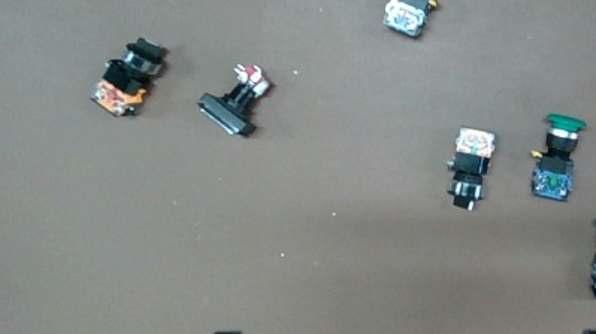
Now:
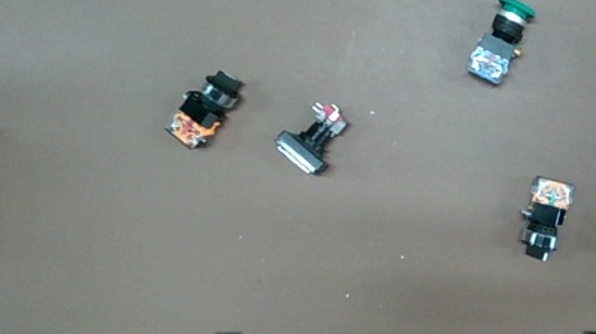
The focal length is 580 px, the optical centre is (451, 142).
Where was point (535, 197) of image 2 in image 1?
[458, 147]
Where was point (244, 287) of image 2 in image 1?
[181, 251]
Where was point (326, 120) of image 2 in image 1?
[248, 81]
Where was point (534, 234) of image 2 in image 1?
[458, 184]
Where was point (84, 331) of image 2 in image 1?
[30, 303]
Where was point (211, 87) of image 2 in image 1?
[132, 54]
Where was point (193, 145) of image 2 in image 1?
[119, 113]
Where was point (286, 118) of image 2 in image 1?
[212, 82]
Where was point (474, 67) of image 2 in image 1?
[389, 20]
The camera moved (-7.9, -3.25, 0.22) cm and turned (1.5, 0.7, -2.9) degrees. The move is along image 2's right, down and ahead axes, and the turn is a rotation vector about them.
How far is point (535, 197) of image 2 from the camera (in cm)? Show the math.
In image 1: (458, 147)
Lens distortion: small
With the camera's turn undone = (458, 147) rotated by (-1.5, -0.7, 2.9) degrees = (450, 162)
Shift in x = 450 - 535 = -85 px
Pixels from centre = 450 - 451 = -1 px
Depth = (focal length * move right - pixels from centre * move ahead) / shift = (580 * (-7.9) - (-1) * 0.22) / (-85) = (-4582 - (-0.22)) / (-85) = -4581.78 / (-85) = 53.9 cm
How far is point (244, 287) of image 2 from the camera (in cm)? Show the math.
In image 1: (181, 251)
Lens distortion: small
With the camera's turn undone = (181, 251) rotated by (-1.5, -0.7, 2.9) degrees = (165, 253)
Shift in x = 165 - 244 = -79 px
Pixels from centre = 165 - 451 = -286 px
Depth = (focal length * move right - pixels from centre * move ahead) / shift = (580 * (-7.9) - (-286) * 0.22) / (-79) = (-4582 - (-62.92)) / (-79) = -4519.08 / (-79) = 57.2 cm
